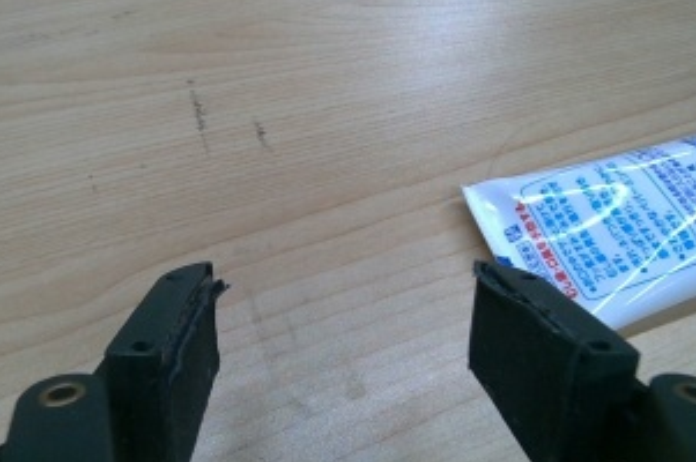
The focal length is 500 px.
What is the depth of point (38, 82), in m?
0.210
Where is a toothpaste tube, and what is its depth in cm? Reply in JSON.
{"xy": [646, 225], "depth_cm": 14.2}
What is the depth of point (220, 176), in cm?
18.1
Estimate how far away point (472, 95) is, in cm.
19.7
